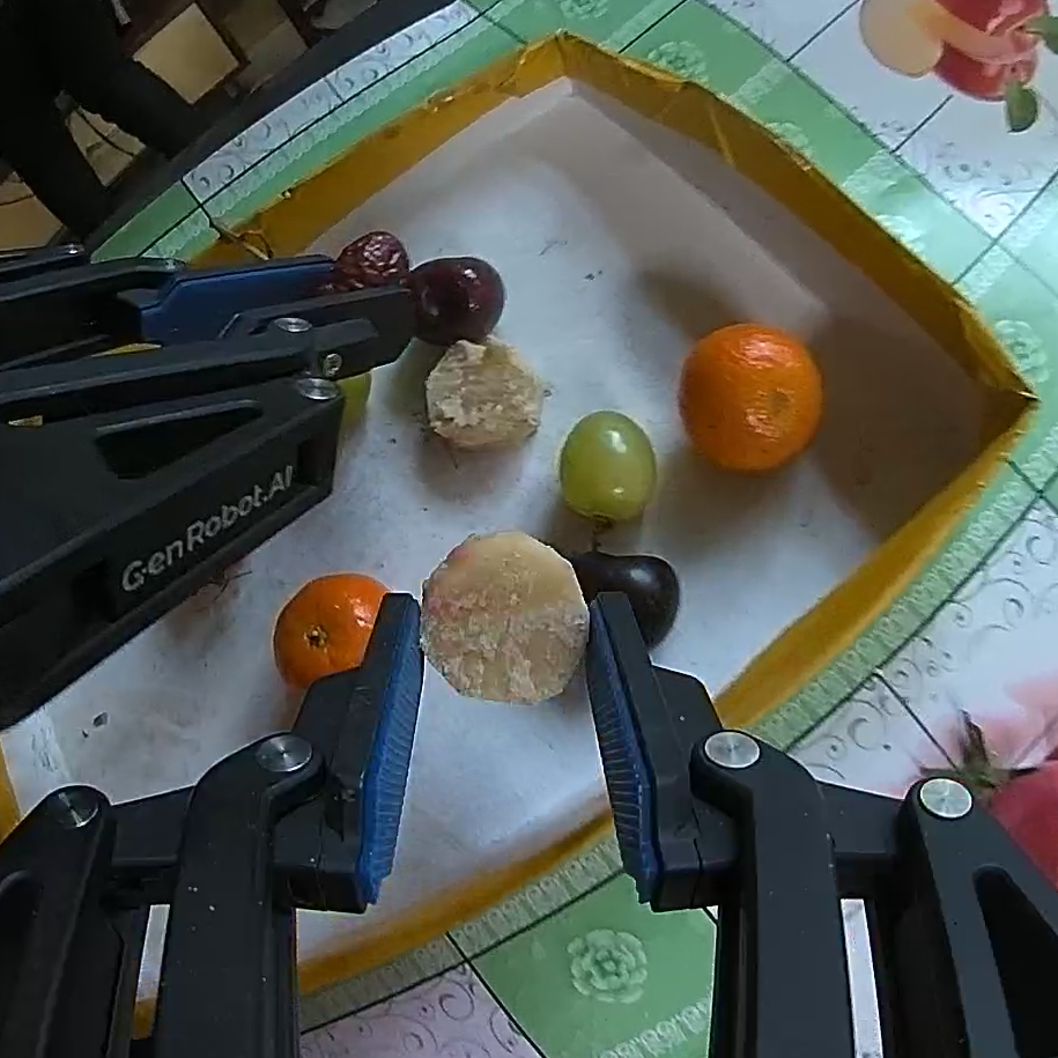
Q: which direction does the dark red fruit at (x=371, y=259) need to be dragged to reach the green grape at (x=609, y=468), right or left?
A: Right.
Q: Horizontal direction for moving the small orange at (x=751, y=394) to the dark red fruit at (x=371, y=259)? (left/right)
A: Left.
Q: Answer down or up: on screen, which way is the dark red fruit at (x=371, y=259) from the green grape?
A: Up.
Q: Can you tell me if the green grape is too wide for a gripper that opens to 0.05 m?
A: No.
